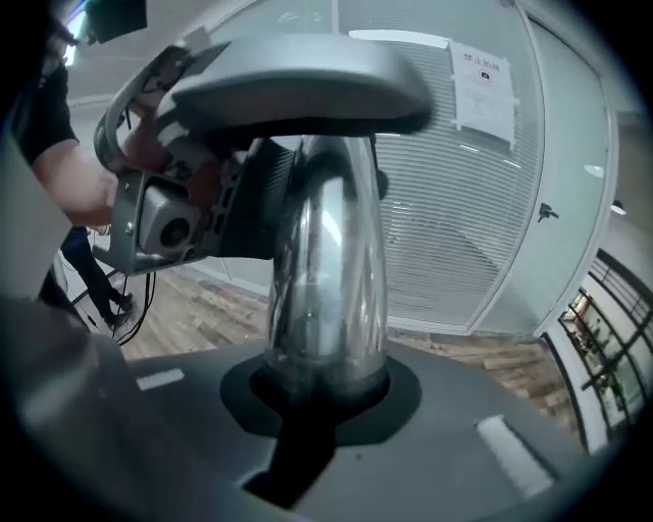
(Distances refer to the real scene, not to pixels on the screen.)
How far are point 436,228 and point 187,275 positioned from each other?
237.9 centimetres

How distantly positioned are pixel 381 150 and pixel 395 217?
32.7 cm

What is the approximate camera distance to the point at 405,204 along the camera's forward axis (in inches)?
26.68

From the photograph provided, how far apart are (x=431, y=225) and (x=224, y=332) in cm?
149.6

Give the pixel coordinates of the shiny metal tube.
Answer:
[327,265]

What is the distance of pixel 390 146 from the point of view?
22.46 inches

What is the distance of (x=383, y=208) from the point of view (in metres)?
0.719

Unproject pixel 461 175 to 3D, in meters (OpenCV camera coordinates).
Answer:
(0.613, -0.375, 0.524)

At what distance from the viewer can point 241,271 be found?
1.319 meters

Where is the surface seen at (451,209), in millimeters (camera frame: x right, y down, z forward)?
(599, -232, 612)

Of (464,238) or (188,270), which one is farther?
(188,270)

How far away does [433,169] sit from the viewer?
56.0 centimetres

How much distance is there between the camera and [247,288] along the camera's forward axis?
4.489ft

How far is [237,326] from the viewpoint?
3.323 feet

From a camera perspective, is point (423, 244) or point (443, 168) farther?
point (423, 244)

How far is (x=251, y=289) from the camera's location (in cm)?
135.8

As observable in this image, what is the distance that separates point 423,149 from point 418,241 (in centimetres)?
44.8

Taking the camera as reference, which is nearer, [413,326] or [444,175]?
[444,175]
